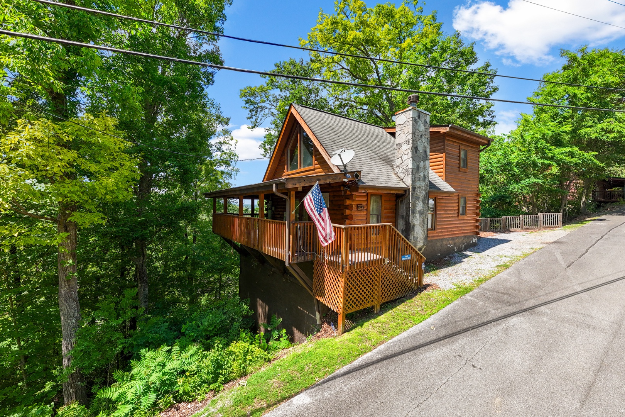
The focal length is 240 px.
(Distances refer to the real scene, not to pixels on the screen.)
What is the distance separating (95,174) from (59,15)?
4.65 metres

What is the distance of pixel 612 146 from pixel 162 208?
37.5m

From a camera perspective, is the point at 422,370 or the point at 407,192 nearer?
the point at 422,370

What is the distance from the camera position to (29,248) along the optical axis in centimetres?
1006

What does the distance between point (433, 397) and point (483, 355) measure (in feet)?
5.66

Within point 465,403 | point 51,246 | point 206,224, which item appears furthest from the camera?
point 206,224

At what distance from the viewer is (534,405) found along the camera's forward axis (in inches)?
152

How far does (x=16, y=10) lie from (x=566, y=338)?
15.2 metres

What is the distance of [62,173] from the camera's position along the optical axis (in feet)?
24.5

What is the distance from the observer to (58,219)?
8.01m

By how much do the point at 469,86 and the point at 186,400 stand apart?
29110mm

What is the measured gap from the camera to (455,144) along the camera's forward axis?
526 inches

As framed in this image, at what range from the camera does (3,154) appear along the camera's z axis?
678cm

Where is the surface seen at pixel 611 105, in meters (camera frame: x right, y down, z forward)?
(28.46, -9.74, 22.92)

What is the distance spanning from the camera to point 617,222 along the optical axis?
710 inches

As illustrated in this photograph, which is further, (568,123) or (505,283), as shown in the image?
(568,123)

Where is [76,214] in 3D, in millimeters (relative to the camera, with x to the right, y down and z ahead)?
(-7461, 177, 7621)

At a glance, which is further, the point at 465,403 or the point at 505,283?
the point at 505,283

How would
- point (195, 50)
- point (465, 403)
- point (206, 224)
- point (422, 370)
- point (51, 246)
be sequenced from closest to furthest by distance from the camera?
1. point (465, 403)
2. point (422, 370)
3. point (51, 246)
4. point (195, 50)
5. point (206, 224)

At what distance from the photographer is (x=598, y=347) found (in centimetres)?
501

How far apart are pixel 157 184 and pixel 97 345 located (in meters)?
9.72

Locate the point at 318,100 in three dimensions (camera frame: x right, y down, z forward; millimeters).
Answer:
(591, -11355, 25469)

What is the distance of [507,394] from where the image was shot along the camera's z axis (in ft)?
13.4
